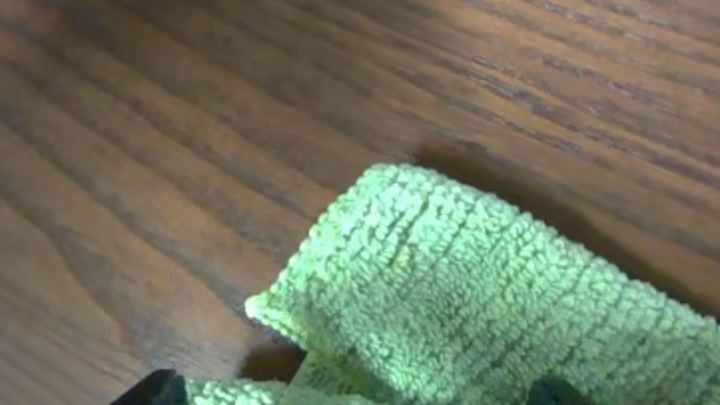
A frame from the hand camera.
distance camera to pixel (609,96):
6 in.
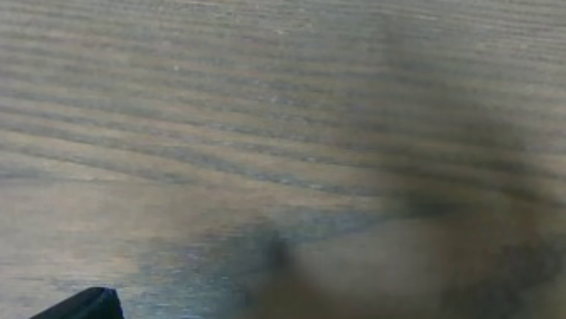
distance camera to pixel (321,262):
7 in.
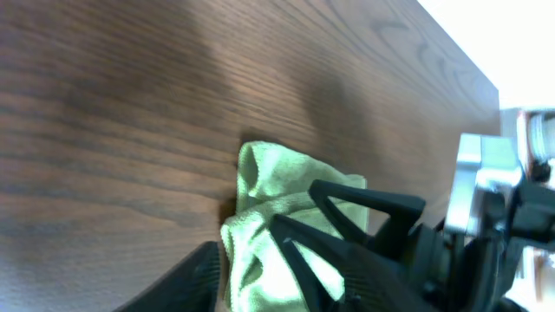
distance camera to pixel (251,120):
9 in.
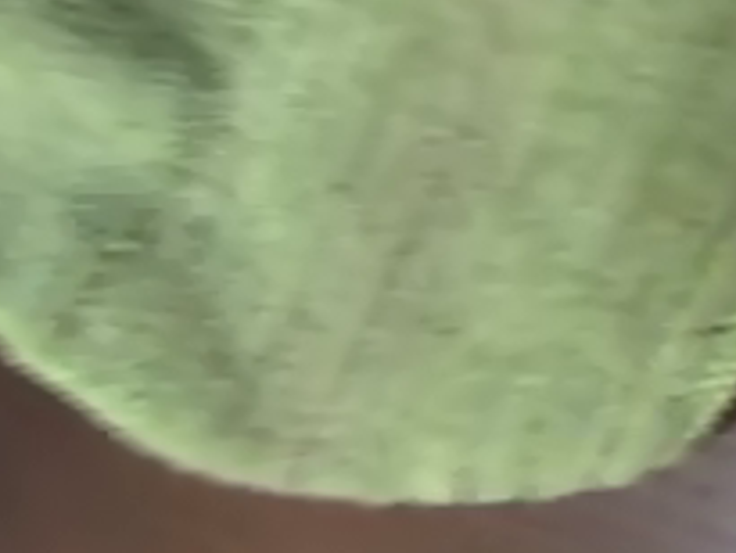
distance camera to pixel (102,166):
8 in.
